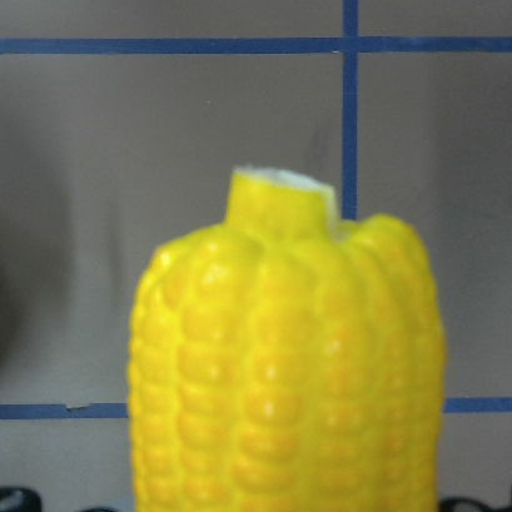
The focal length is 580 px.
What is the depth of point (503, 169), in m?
0.38
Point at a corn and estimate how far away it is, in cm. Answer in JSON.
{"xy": [286, 372], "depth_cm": 10.1}
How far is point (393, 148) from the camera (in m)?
0.38
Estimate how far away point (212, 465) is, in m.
0.10
